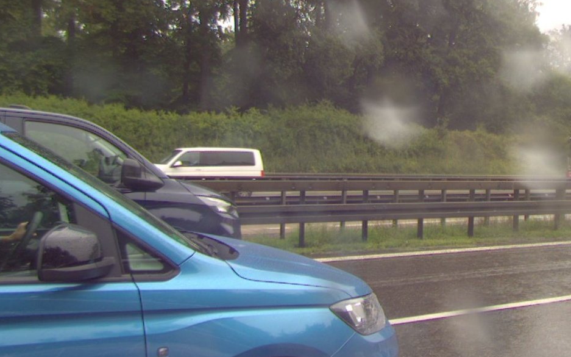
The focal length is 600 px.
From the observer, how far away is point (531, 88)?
69.0 m

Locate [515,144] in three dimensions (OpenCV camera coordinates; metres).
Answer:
(20.95, -2.91, 52.13)

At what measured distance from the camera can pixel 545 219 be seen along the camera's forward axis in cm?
1380

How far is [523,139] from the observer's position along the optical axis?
53.3 meters

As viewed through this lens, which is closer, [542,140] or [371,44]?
[371,44]

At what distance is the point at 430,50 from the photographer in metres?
53.0

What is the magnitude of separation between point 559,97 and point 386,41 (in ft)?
101

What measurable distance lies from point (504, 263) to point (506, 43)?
49.5 m

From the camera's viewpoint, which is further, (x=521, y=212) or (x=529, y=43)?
(x=529, y=43)

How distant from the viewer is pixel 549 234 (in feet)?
37.6

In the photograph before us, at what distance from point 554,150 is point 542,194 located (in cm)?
4494

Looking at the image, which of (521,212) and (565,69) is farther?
(565,69)

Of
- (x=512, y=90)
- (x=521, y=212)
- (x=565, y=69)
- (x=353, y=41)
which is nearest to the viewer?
(x=521, y=212)

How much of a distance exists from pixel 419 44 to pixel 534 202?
3987cm

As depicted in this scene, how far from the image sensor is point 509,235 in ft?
38.7

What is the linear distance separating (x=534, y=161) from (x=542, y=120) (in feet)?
51.4

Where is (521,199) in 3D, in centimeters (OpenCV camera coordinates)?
(528, 46, 1274)

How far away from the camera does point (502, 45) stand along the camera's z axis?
5690cm

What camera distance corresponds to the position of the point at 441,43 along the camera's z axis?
181ft

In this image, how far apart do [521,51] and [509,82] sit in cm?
1278

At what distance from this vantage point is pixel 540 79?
68.5m

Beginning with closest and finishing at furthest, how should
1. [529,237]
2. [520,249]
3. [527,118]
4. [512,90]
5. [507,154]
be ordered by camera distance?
[529,237] < [520,249] < [507,154] < [512,90] < [527,118]

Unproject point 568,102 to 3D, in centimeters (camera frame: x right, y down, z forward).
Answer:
(3318, -849, 6614)
